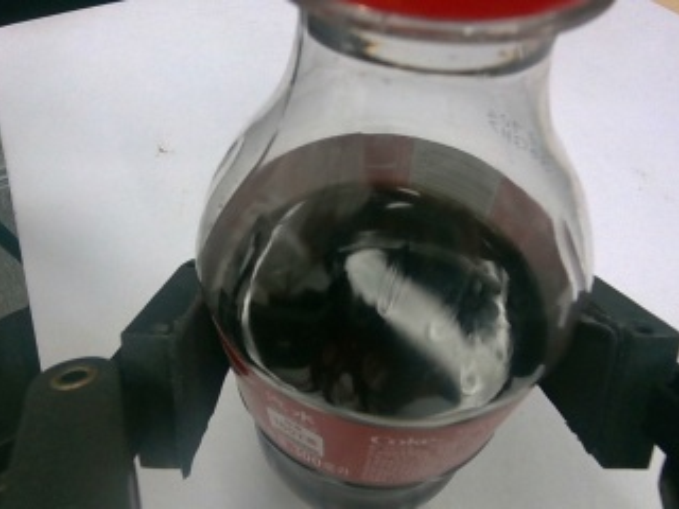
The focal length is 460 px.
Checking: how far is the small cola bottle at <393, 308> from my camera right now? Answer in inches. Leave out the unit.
2.4
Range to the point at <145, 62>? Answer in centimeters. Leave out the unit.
31.7
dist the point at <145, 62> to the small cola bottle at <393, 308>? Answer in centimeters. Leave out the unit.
32.5
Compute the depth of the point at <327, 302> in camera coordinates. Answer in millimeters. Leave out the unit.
62
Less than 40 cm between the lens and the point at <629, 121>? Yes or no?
Yes.
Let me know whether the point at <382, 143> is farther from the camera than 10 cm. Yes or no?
No.
